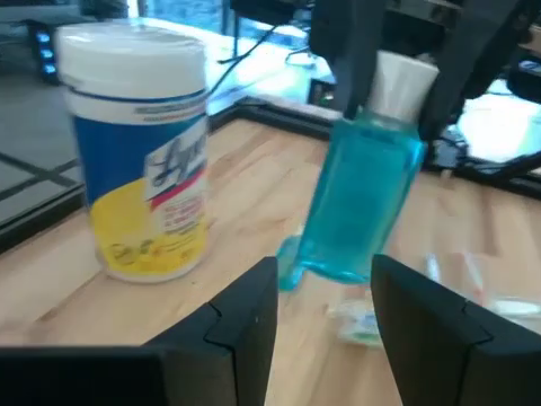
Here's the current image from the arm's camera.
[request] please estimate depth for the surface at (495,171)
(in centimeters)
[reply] 60
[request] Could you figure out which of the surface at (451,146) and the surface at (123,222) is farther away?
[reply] surface at (451,146)
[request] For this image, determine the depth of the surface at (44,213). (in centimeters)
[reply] 41
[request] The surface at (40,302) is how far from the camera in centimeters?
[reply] 33
